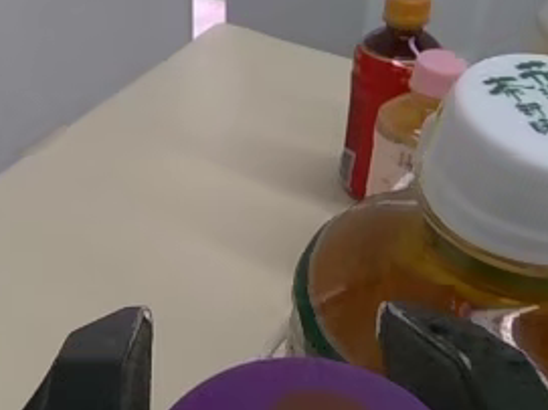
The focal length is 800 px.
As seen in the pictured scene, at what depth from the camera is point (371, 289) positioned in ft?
0.421

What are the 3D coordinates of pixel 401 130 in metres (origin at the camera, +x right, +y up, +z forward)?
(0.072, 0.042, 0.463)

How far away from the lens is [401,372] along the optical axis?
9.3cm

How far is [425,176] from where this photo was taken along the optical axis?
0.120 meters

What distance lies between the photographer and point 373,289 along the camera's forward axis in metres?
0.128

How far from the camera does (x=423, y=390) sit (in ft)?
0.280

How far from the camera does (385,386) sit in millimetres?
76

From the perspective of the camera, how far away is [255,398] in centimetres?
7.4

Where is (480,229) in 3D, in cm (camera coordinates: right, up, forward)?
(2.8, -0.3, 11.0)

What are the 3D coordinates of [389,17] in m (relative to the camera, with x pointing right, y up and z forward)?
(0.072, 0.118, 0.520)

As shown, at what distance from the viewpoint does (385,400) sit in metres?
0.075

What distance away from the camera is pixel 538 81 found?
11.8cm
